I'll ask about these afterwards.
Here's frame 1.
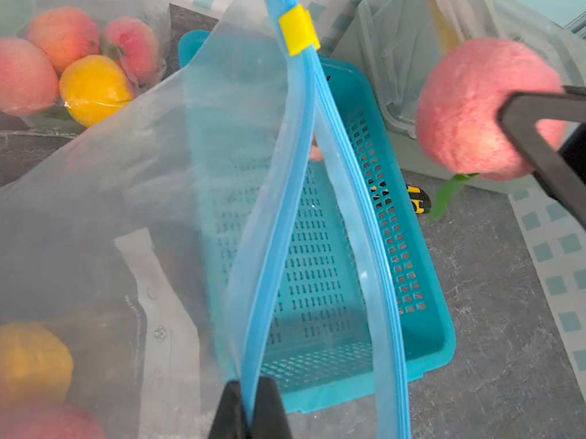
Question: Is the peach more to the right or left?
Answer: left

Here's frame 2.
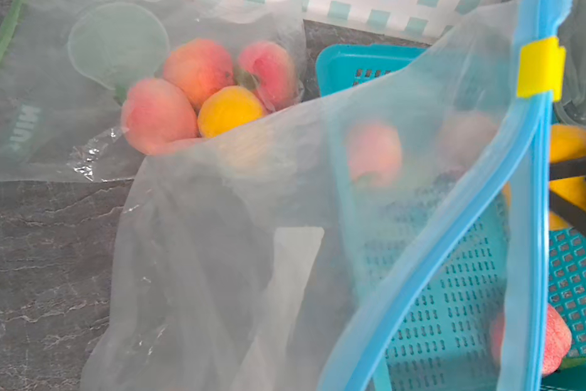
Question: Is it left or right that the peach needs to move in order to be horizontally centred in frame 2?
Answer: right

